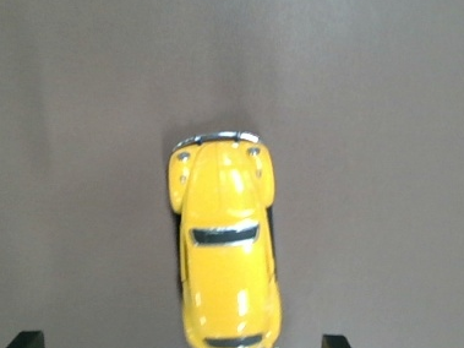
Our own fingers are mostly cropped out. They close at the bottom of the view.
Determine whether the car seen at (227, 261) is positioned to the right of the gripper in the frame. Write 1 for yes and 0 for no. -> 1
